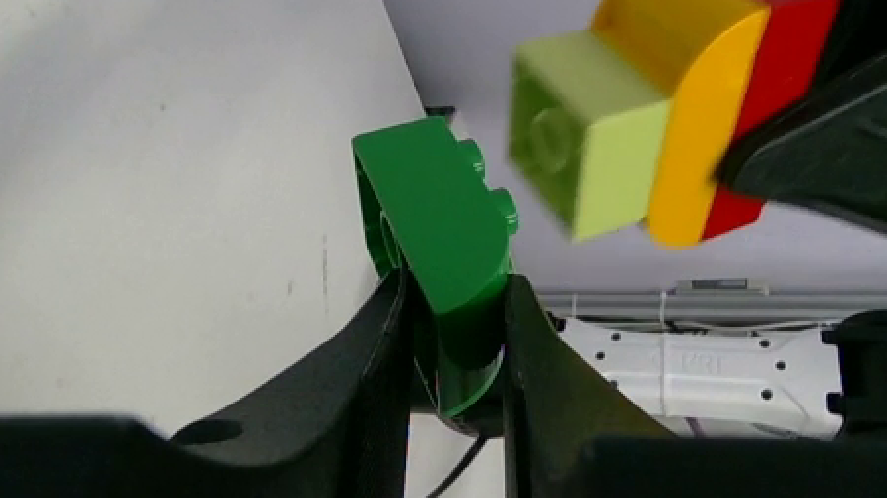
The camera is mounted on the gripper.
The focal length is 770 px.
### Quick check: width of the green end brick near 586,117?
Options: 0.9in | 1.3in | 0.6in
1.3in

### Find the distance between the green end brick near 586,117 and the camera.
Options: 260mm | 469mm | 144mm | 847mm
144mm

